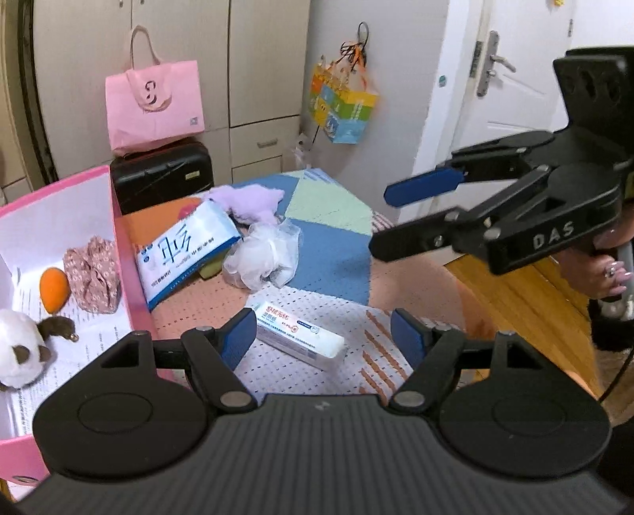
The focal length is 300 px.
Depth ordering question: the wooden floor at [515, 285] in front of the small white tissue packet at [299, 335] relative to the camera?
No
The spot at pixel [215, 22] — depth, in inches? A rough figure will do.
29
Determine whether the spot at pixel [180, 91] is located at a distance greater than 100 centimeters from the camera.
No
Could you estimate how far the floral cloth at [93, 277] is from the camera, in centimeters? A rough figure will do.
23
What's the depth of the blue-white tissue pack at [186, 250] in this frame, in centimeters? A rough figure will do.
28
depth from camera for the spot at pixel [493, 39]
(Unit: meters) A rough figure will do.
0.58
